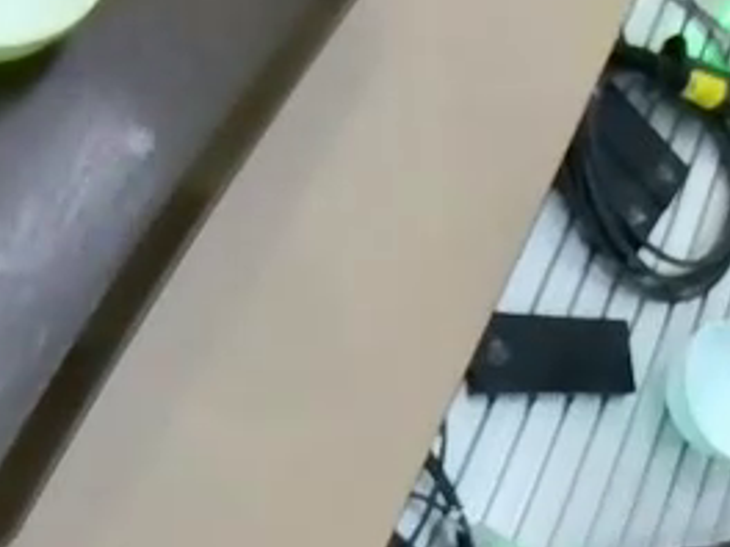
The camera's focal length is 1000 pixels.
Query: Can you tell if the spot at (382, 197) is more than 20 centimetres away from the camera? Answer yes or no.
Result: Yes.
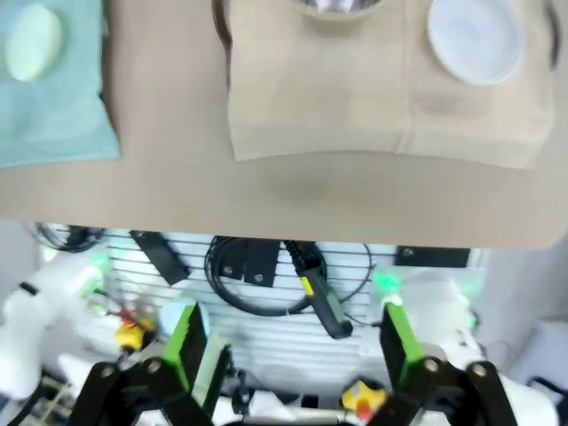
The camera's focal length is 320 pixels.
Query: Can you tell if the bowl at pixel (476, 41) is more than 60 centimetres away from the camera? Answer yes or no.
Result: No.
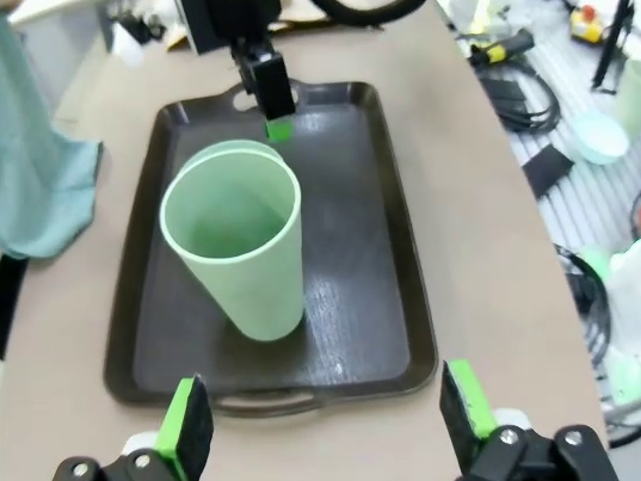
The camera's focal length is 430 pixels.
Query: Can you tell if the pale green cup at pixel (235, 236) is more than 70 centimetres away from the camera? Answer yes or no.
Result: No.
